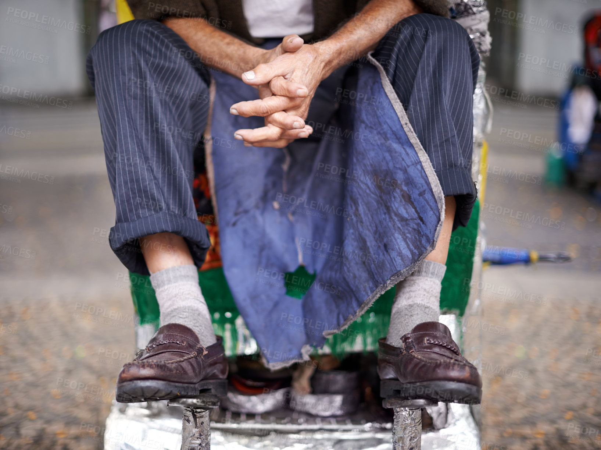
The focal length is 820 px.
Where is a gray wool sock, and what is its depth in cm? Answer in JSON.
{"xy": [416, 300], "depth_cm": 140.7}
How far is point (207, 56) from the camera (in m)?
1.611
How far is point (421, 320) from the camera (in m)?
1.376
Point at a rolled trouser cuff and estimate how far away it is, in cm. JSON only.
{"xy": [154, 225], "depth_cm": 136.9}
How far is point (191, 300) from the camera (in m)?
1.429
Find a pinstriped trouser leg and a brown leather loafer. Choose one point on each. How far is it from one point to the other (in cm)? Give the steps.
Pinstriped trouser leg: at (149, 133), depth ≈ 142.7 cm
Brown leather loafer: at (173, 368), depth ≈ 128.1 cm
Difference across the image ≈ 38.8 cm
Depth difference = 142.7 - 128.1 = 14.6 cm
Distance = √(difference across the image² + depth difference²) = √(38.8² + 14.6²) = 41.5 cm
